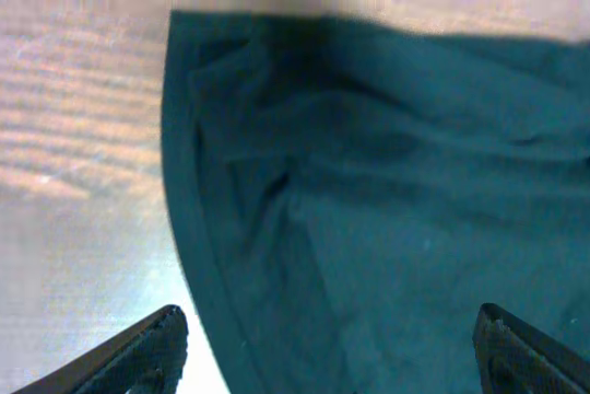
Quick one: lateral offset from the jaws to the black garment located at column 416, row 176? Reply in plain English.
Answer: The off-center distance of the black garment located at column 416, row 176 from the gripper centerline is 2.5 inches right.
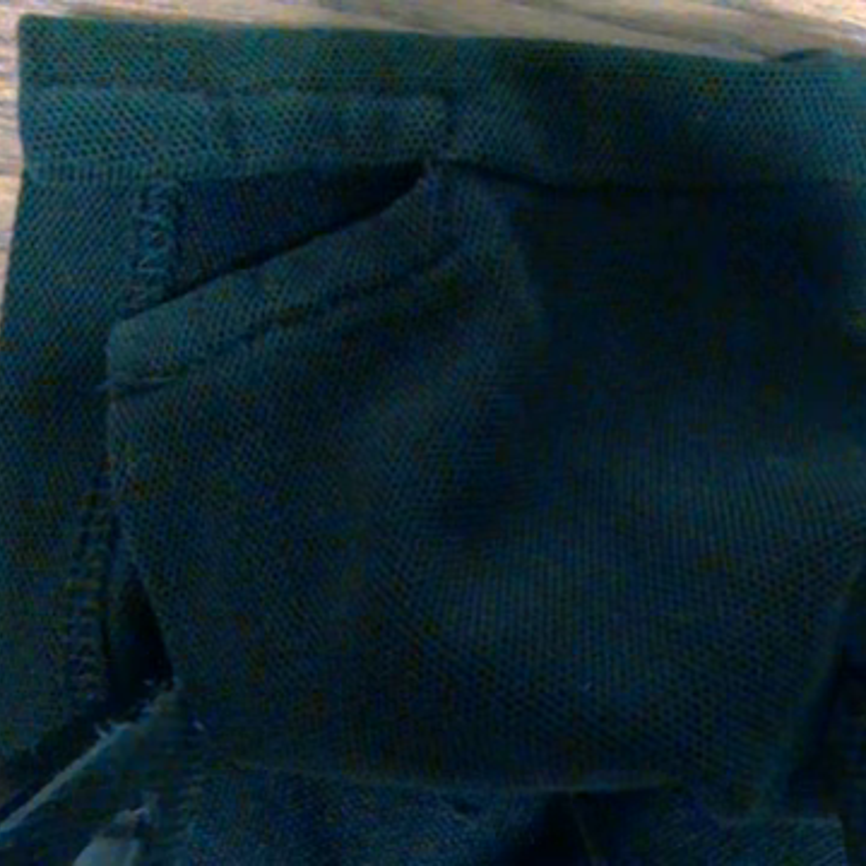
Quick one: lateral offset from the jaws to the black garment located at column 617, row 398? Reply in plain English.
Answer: The off-center distance of the black garment located at column 617, row 398 from the gripper centerline is 0.6 inches right.
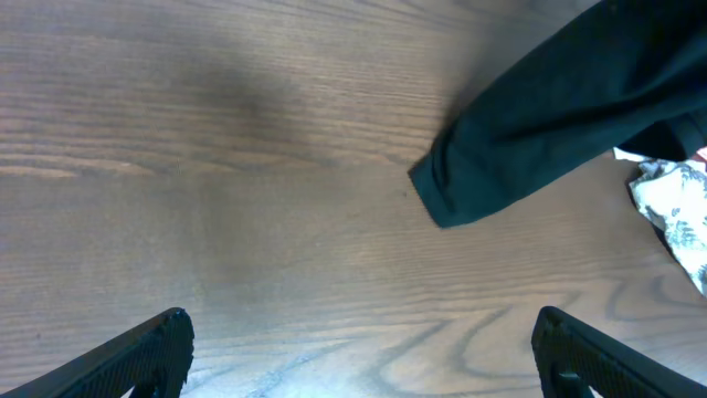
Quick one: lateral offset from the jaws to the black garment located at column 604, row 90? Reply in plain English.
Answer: The off-center distance of the black garment located at column 604, row 90 from the gripper centerline is 7.9 inches right.
